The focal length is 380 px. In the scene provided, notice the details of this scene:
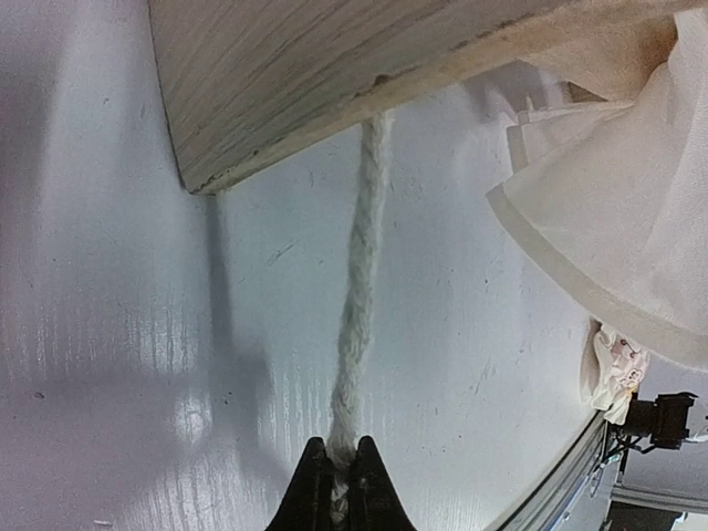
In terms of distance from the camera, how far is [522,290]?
0.240 m

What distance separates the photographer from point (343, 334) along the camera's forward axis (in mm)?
138

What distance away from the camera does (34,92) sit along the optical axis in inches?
2.84

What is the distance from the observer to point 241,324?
0.113 metres

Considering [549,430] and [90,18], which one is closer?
[90,18]

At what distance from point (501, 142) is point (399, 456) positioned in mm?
202

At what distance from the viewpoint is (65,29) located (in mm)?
76

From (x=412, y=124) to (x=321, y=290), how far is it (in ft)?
0.306

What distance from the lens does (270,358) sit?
11.8 cm

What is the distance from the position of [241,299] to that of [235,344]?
0.046 feet

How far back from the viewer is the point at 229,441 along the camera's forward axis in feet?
0.350

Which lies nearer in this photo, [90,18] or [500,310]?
[90,18]

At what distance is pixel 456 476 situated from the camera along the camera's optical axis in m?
0.185

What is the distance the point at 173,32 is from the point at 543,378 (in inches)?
12.62

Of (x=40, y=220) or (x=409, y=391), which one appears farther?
(x=409, y=391)

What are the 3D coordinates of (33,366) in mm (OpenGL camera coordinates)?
(-81, -28, -72)

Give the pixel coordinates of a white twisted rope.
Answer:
[361, 298]

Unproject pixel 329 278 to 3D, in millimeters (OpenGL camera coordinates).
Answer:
(-6, -7, -135)
